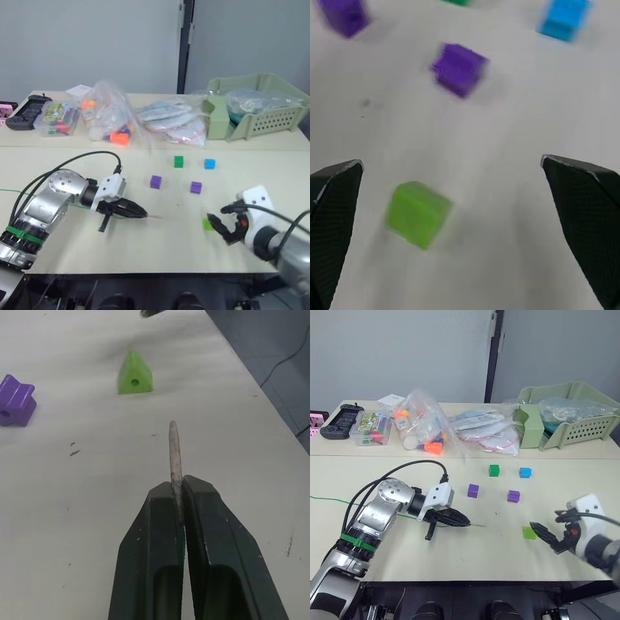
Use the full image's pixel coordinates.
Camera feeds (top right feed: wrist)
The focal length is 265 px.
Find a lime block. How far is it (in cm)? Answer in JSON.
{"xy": [417, 214], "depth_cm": 13.6}
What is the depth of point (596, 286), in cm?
7.3
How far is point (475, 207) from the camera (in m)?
0.15
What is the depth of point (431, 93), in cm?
20.2
